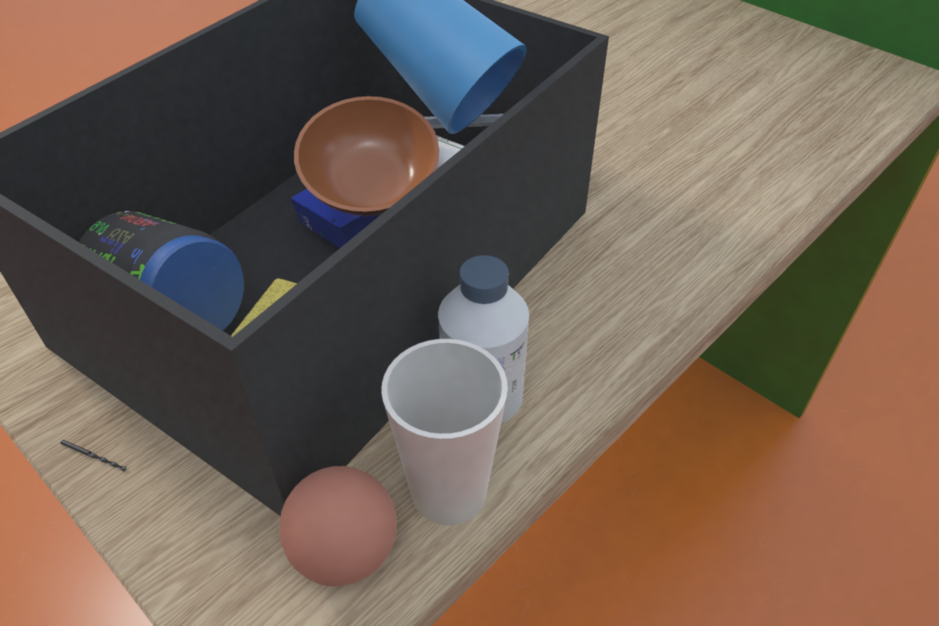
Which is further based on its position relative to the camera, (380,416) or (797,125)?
(797,125)

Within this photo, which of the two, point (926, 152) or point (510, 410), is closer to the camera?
point (510, 410)

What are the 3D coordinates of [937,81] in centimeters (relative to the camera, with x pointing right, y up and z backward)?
(51.8, 25.6, -86.5)

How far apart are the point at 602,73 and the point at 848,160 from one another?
311 mm

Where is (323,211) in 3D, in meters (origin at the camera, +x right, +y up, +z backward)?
(-0.121, 0.084, -0.648)

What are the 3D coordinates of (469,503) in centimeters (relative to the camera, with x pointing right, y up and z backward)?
(0.0, -11.7, -48.0)

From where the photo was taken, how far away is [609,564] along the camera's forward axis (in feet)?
3.759

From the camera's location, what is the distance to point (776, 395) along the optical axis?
1332 mm

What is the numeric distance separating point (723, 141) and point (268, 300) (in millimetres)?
481

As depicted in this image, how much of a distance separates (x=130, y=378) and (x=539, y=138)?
0.325 metres

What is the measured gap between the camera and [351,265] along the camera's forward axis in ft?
1.412

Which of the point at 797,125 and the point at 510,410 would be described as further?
the point at 797,125

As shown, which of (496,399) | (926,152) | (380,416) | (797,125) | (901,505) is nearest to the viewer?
(496,399)

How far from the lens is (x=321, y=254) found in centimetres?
66.9

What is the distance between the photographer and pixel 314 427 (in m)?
0.471

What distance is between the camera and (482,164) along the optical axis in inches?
19.96

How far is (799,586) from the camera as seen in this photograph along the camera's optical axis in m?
1.123

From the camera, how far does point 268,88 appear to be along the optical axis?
26.45 inches

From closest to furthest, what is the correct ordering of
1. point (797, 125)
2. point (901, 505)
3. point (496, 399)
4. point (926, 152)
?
point (496, 399)
point (797, 125)
point (926, 152)
point (901, 505)

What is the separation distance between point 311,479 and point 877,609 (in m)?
0.982

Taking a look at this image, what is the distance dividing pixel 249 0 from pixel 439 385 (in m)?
2.271

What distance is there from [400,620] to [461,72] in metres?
0.350

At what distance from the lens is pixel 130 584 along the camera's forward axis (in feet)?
1.549
